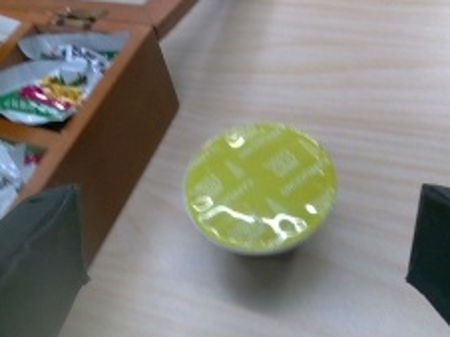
> Width of the capsule at (259, 186) please.
5.2 centimetres
